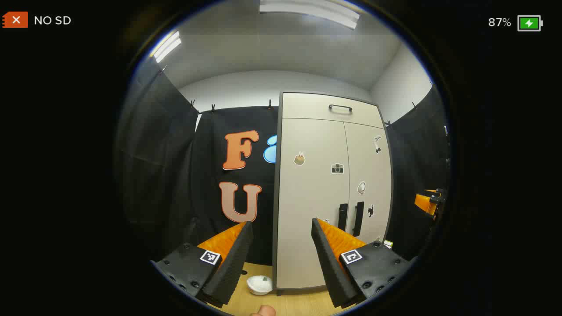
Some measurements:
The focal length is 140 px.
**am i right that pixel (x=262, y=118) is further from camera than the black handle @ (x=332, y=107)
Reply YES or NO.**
YES.

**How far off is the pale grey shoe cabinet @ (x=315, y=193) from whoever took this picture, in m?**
0.446 m.

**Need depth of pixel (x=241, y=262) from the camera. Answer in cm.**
9.0 cm.

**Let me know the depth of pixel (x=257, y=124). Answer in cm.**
120.0 cm.

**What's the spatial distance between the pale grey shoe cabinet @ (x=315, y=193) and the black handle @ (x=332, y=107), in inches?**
15.3 in.

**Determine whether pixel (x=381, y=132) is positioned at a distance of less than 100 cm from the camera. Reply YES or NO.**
YES.

